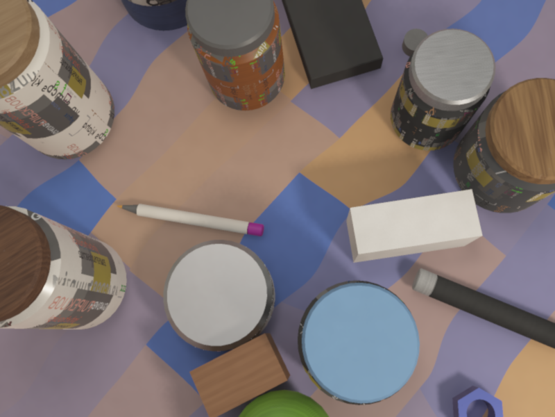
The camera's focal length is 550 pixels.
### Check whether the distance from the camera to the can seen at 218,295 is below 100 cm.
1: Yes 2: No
1

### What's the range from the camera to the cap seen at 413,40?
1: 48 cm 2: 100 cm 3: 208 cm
1

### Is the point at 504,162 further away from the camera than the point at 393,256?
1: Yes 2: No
2

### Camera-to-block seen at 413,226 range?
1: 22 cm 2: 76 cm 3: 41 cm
3

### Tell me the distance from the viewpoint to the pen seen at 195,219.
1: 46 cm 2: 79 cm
1

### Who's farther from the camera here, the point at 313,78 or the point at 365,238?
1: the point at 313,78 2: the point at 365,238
1

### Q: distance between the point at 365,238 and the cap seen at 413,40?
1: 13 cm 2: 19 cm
2

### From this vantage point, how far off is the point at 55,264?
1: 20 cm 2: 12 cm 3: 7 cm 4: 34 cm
4

